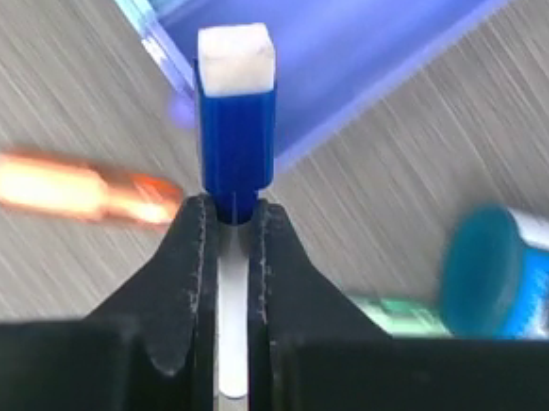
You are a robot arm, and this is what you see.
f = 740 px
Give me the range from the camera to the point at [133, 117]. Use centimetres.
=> Around 34.4 cm.
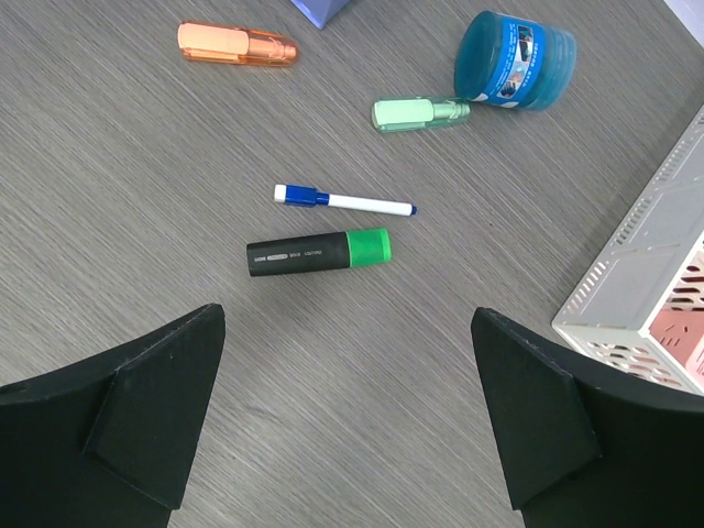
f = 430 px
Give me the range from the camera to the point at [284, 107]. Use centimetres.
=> Around 33.2 cm.
